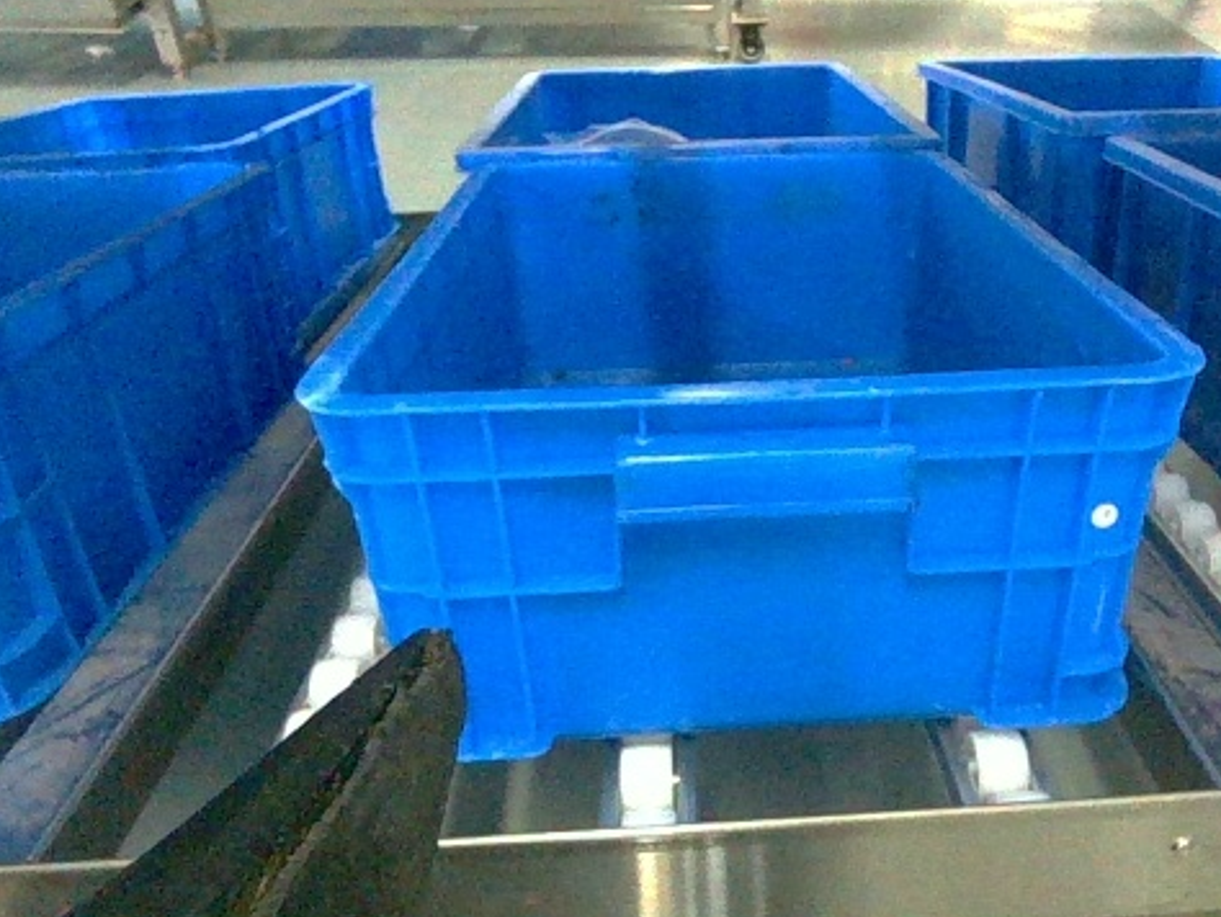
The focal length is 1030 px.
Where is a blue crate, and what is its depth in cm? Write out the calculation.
Pixel: (730, 441)
Endpoints: (333, 471), (1178, 419)
Apparent size = √((1178 - 333)² + (471 - 419)²) = 847 px
Physical size ≈ 30.8 cm
Depth = focal length × physical size / apparent size = 1030 × 30.8 / 847 = 37.5 cm
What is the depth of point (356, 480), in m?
0.363
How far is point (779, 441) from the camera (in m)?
0.359
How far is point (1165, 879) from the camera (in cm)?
41.5
